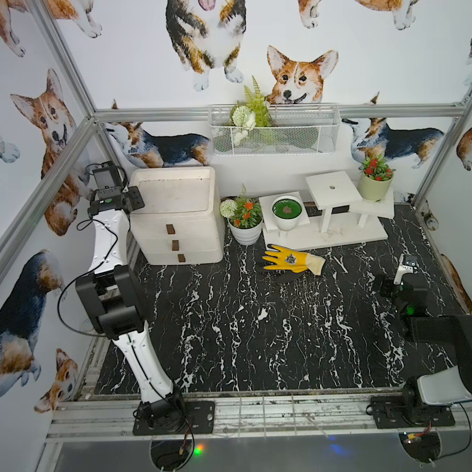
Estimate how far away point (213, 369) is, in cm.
83.3
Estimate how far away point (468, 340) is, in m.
0.475
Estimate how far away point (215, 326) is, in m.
0.913
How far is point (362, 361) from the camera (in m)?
0.847
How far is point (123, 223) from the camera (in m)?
0.651
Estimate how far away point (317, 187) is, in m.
0.982
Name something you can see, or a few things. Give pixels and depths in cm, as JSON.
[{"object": "green pot red flowers", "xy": [375, 176], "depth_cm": 97.2}, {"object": "white pot green moss", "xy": [287, 210], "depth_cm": 91.1}]
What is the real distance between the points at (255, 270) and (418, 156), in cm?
74.7
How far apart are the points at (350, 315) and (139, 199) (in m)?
0.735
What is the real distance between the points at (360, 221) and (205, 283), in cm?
62.5
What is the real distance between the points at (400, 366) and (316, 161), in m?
0.741
